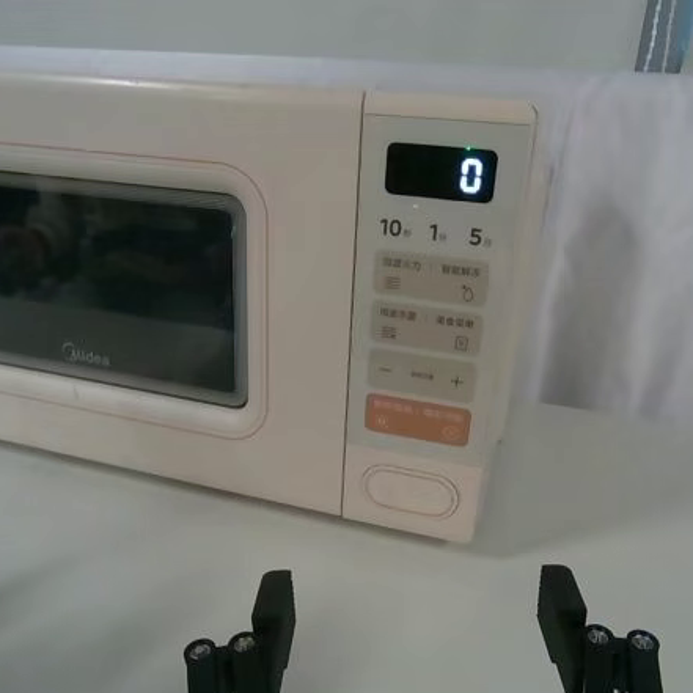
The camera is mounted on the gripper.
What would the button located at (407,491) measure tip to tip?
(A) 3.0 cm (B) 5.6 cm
B
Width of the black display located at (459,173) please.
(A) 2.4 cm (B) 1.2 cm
A
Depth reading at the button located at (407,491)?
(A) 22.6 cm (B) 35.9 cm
B
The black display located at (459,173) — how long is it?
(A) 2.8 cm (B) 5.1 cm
B
